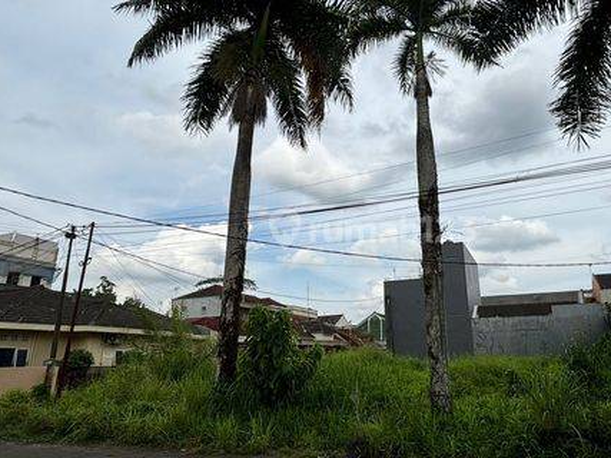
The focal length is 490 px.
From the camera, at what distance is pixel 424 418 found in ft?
22.0

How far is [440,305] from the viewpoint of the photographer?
7723 mm

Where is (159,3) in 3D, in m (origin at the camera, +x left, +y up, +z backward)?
(3.26, 5.16, -11.74)

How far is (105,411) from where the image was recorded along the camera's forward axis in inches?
369

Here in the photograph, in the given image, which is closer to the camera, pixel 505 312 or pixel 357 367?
pixel 357 367

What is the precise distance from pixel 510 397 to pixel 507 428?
3.00 m

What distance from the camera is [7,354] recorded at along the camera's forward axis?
20593 millimetres

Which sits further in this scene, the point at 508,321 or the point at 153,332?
the point at 508,321

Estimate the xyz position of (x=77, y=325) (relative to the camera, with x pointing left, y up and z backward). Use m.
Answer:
(9.15, -3.97, -21.49)

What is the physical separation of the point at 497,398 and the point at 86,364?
52.4ft

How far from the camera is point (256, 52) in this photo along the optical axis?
1104 cm

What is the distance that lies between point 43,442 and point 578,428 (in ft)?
28.4

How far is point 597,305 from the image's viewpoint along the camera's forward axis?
20.0m

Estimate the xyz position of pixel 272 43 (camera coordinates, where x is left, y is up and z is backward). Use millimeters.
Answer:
(716, 4386, -11764)

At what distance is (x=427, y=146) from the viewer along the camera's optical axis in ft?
28.3

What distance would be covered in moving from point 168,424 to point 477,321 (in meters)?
16.1

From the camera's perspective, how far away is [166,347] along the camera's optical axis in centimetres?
1405

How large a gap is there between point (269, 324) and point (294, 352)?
2.29 feet

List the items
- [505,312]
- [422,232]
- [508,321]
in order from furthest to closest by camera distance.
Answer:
[505,312] > [508,321] > [422,232]

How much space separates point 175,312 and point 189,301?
129 feet

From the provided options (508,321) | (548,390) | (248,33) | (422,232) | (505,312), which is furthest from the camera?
(505,312)

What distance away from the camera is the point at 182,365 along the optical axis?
12493 millimetres

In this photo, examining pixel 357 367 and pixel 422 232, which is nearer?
pixel 422 232
